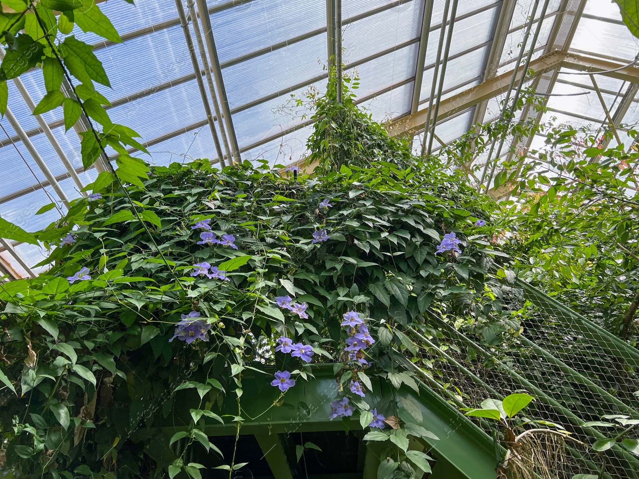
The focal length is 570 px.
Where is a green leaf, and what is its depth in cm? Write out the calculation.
Location: (83, 61)
Opposite edges: (64, 41), (108, 86)
Apparent size = sqrt((108 - 64)**2 + (86 - 41)**2) = 63 px
Real size ~ 12.0 cm
Distance from the camera = focal length * real size / apparent size = 570 * 12.0 / 63 = 108.6 cm
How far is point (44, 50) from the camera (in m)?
1.07
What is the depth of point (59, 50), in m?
1.06
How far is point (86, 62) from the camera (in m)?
1.08
